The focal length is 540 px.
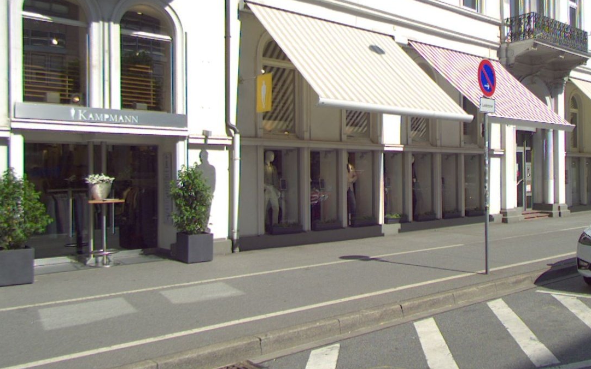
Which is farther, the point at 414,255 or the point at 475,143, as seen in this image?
the point at 475,143

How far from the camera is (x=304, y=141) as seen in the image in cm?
1210

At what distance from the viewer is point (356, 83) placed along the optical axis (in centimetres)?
1036

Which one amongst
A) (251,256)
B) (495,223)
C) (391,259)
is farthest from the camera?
(495,223)

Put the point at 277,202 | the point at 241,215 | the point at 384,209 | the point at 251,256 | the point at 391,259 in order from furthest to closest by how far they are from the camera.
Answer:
the point at 384,209 > the point at 277,202 > the point at 241,215 > the point at 251,256 > the point at 391,259

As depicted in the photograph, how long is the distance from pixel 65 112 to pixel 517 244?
30.7 ft

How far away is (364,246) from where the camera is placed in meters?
11.7

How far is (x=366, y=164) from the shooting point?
1401 cm

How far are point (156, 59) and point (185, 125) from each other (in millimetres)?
1780

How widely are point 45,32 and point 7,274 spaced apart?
771cm

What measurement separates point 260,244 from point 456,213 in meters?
6.84

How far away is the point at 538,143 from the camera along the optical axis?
1935cm

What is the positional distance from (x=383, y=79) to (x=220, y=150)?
3.65 m

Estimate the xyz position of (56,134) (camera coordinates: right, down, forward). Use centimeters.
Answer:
(-414, -84, 972)

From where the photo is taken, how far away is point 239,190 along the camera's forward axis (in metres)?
11.1

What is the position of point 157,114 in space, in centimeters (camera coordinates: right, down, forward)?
(-247, -122, 999)

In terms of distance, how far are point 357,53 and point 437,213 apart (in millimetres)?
5483

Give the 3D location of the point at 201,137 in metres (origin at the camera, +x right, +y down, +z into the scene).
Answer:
(-1.78, -0.86, 10.50)

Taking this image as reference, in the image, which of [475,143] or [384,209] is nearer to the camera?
[384,209]

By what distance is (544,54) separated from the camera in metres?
17.8

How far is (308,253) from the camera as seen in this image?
35.5 ft

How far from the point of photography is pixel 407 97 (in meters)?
10.9

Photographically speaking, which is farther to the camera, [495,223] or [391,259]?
[495,223]
